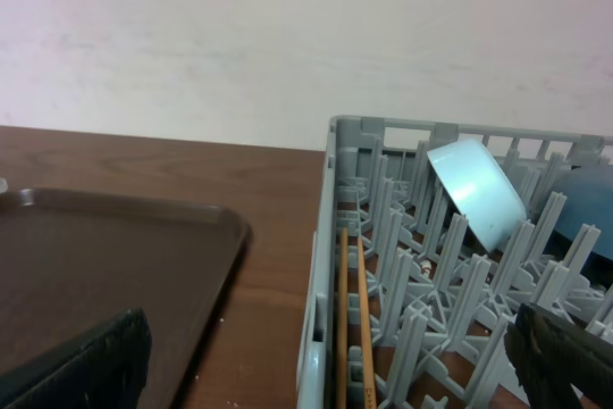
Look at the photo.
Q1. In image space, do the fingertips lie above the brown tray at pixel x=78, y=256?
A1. no

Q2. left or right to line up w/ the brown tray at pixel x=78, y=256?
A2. left

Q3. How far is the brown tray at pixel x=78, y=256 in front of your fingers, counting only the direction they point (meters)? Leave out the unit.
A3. 0.230

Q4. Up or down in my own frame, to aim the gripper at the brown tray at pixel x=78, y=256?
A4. down

